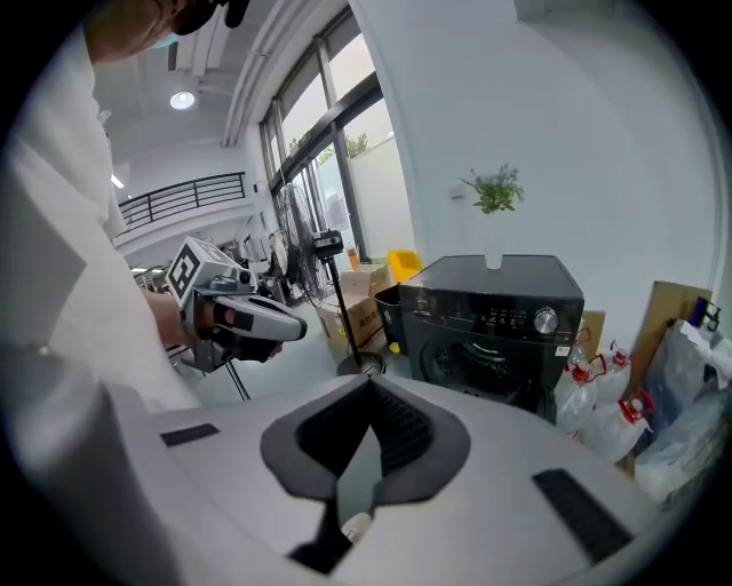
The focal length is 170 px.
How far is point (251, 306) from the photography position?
17.3cm

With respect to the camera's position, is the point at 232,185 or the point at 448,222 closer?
the point at 448,222

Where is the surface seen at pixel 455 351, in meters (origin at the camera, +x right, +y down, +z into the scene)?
(0.316, 0.210, 0.577)

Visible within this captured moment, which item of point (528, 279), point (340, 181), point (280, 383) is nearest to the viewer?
point (528, 279)

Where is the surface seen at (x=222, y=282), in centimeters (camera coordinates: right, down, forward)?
(-17.6, -1.5, 17.1)

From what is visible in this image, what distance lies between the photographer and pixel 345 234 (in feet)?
7.566

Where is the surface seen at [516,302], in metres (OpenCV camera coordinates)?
(0.383, 0.021, 0.371)

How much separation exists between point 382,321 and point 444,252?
2.570 ft

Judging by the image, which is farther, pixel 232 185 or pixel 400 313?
pixel 232 185

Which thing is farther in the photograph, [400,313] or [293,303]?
[293,303]

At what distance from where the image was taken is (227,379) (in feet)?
4.935

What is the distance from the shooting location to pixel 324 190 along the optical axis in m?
2.320

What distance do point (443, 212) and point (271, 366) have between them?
2144 millimetres

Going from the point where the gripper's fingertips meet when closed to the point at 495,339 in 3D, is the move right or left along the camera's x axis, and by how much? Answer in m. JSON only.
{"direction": "right", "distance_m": 0.381}

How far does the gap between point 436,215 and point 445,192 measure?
0.170 m

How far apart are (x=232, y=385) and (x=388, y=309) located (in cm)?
179.5

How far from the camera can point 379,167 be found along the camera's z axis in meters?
1.549

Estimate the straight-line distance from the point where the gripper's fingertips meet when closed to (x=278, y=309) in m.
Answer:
0.153

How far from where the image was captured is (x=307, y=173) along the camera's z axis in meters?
2.337

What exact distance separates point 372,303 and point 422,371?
1002 millimetres

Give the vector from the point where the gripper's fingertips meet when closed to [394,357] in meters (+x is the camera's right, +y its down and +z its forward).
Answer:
(0.225, 0.504, 1.358)

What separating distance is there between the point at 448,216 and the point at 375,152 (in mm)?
1146

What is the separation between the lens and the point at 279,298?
316.3 cm

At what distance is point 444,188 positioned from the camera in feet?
3.290

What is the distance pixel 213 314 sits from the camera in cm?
15.9

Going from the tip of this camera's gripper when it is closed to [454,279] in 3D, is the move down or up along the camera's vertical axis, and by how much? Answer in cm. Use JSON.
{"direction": "up", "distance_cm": 10.5}

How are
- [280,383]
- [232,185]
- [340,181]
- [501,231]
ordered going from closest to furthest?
[501,231] → [280,383] → [340,181] → [232,185]
